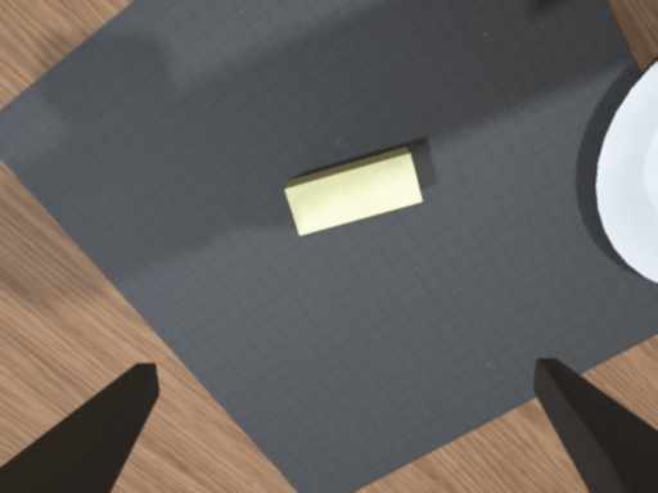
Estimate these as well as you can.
Prompt: Does the spot at pixel (67, 394) appear closer to the camera than the block seen at (354, 190) in this picture? Write 1 for yes and 0 for no.
Response: 0

Prompt: How much farther than the spot at pixel (64, 179) is the spot at pixel (381, 406) from the camera? Use centimeters. A rough figure will do. Digits only.
Response: 6

Prompt: Looking at this photo, what's the depth of the spot at pixel (587, 343)? Use centimeters. A rough figure will do. Digits only.
Response: 42

Prompt: How much distance separates the camera from the spot at pixel (204, 209)? Use centimeters. A rough figure will do. Digits only.
Response: 39

